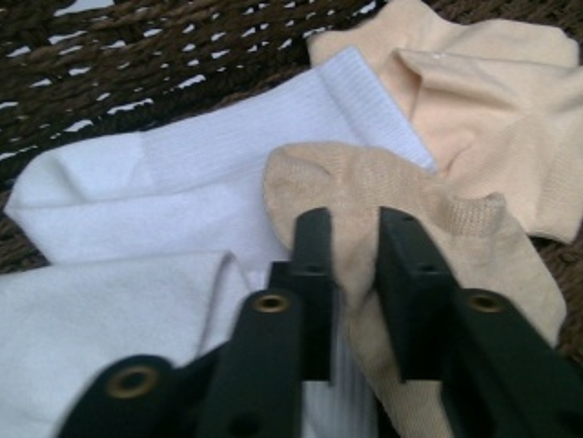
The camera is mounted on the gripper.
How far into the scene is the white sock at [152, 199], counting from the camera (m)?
0.146
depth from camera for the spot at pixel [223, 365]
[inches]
2.3
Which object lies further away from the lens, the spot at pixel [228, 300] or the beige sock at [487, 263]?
spot at pixel [228, 300]
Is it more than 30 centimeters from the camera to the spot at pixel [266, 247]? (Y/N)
N
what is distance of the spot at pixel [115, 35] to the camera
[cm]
14.2
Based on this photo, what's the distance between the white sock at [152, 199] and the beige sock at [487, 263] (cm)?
11.2
